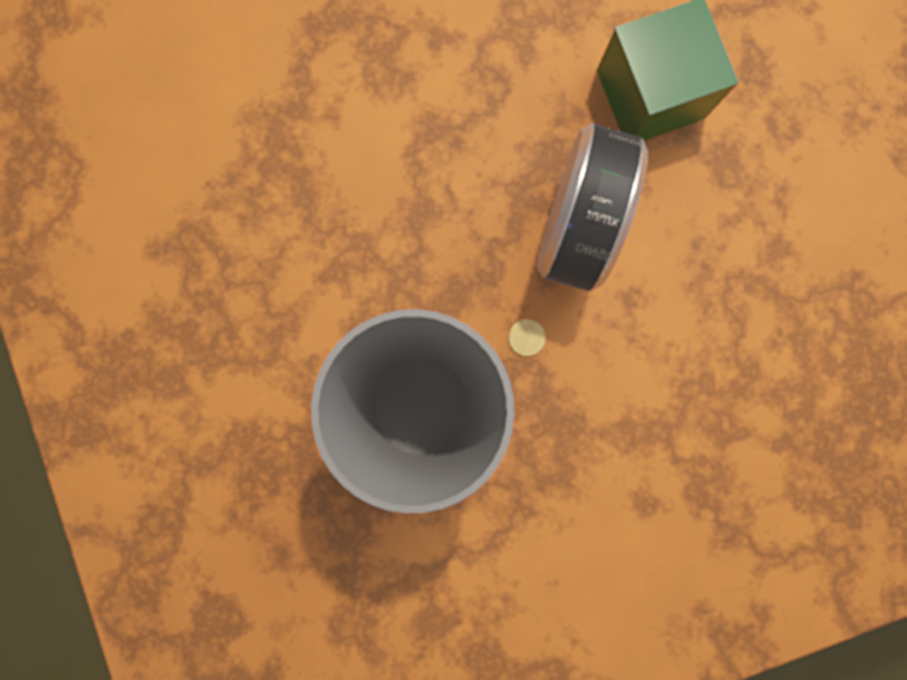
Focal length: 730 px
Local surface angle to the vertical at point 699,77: 90 deg
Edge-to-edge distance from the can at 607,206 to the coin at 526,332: 31 mm
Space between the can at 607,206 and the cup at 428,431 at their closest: 60 mm
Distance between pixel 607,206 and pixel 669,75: 96 mm
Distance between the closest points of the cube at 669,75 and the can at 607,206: 14 mm
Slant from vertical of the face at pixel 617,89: 0 deg
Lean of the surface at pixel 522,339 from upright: 90 deg
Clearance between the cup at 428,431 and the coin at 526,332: 32 mm
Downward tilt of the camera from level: 86 deg
